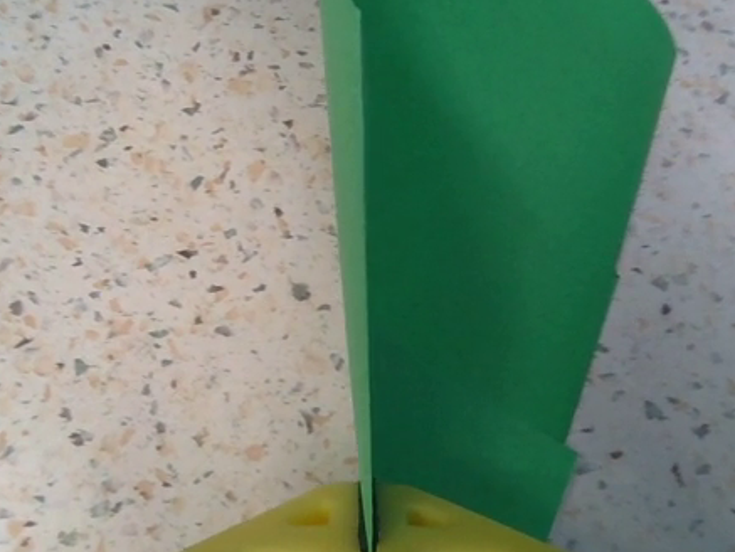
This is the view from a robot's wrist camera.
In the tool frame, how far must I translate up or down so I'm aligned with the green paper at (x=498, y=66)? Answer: up 5.0 cm
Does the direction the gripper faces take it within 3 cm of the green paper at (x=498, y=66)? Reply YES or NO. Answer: NO
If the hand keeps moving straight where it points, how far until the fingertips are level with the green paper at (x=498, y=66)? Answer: 8.1 cm
